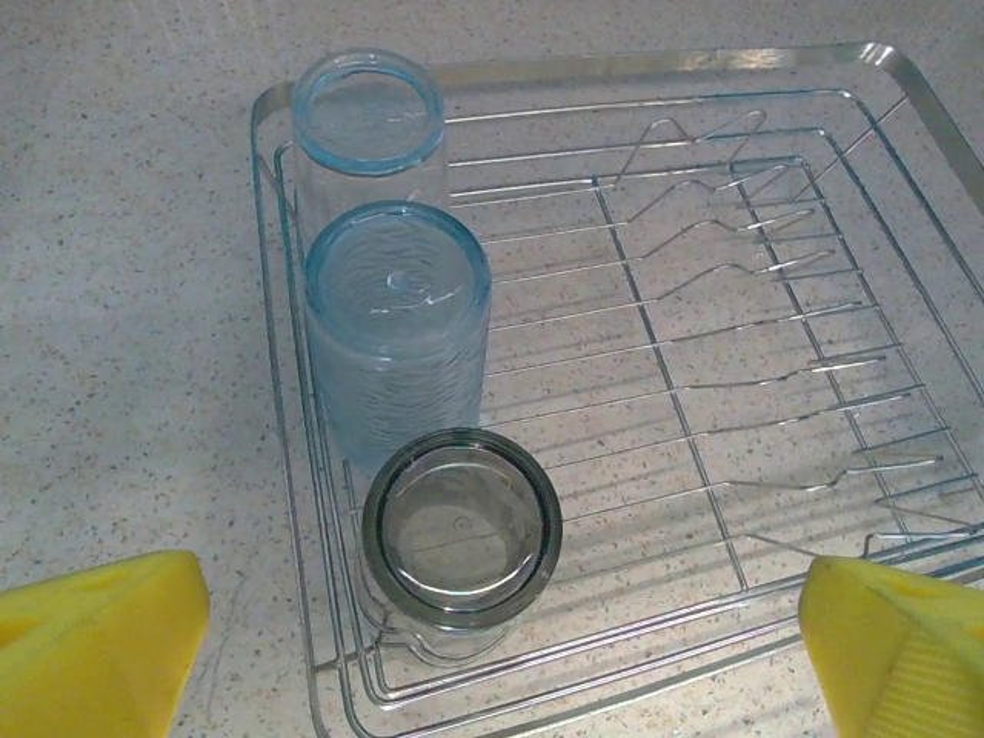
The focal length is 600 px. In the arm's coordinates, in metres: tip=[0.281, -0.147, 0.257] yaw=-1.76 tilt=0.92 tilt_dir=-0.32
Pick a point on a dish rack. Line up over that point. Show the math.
Dish rack: pixel (735, 346)
Where the gripper would land: (455, 613)
Gap right in the image ≈ 0.199 m
Gap up in the image ≈ 0.177 m
Image right, in the arm's axes = (cos(yaw), sin(yaw)) = (cos(-1.76), sin(-1.76)) = (-0.188, -0.982)
Image up, in the arm's axes = (-sin(yaw), cos(yaw)) = (0.982, -0.188)
Move = gap right · image right + gap up · image up = 0.199 · (-0.188, -0.982) + 0.177 · (0.982, -0.188) = (0.136, -0.229) m
New position = tip + move = (0.281, -0.147) + (0.136, -0.229) = (0.417, -0.376) m
Length of the move = √(0.136² + (-0.229)²) = 0.266 m
Lined up before moving (within 0.02 m)? 0.266 ≥ 0.02, so no
